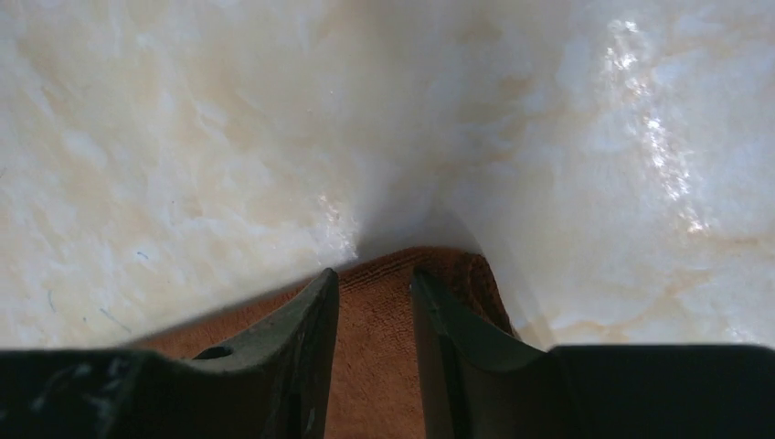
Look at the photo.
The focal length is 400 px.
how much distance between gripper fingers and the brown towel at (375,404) Close to 0.076 m.
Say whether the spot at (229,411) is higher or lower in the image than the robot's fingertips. In the image, the spot at (229,411) appears lower than the robot's fingertips.
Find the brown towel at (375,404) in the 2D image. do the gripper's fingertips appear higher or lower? The gripper's fingertips are higher in the 2D image.
